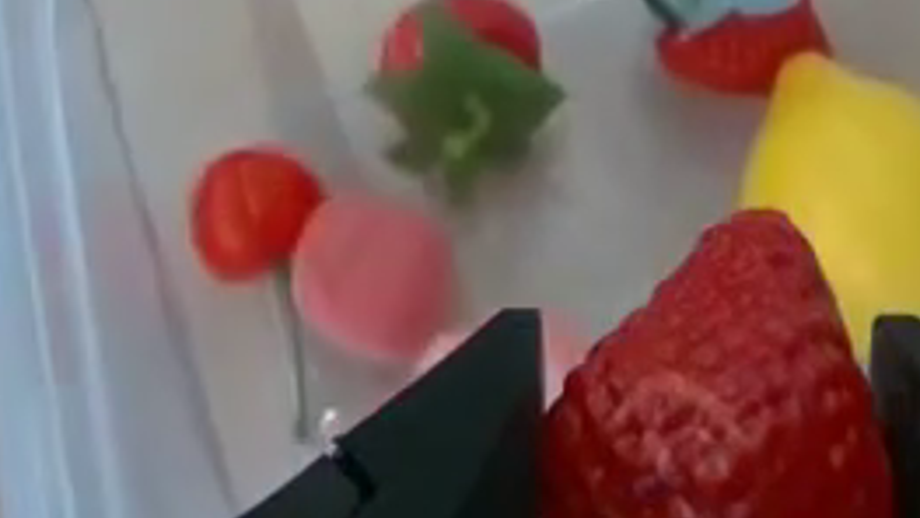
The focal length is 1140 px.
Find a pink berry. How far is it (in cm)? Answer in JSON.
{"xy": [376, 267], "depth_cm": 19.6}
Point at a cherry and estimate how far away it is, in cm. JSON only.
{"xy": [250, 208], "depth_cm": 20.6}
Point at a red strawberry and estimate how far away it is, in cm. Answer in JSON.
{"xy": [722, 442], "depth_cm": 9.0}
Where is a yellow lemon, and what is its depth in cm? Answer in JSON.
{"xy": [876, 208], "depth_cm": 18.7}
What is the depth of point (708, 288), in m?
0.102
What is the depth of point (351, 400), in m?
0.214
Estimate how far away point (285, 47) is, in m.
0.246
